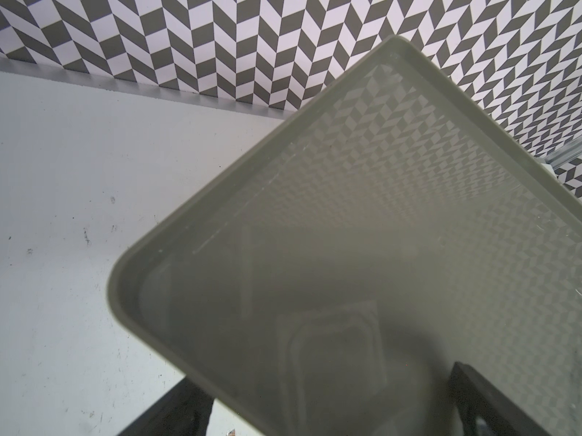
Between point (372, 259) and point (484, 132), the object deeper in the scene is point (484, 132).
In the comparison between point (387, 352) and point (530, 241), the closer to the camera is point (387, 352).
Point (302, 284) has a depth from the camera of 0.090 meters.
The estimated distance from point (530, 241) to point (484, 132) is 0.068 meters.
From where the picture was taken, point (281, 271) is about 0.090 meters away.
